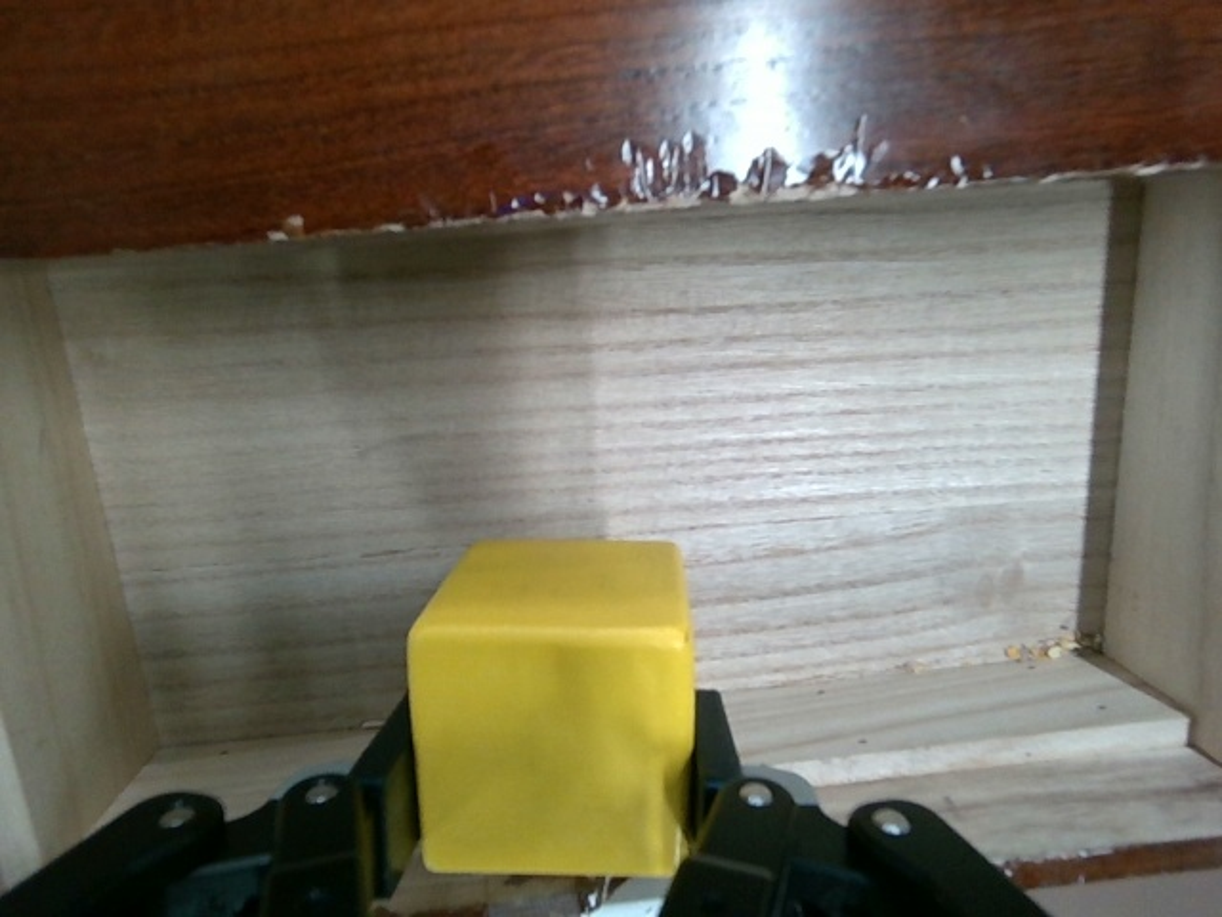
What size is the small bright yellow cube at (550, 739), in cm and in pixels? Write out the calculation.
Actual size ≈ 6.5 cm
Opposite edges: (550, 541), (550, 874)
Apparent size = 874 - 541 = 333 px
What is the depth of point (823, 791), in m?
0.199
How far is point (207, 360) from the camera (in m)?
0.201
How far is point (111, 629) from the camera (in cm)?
20.7
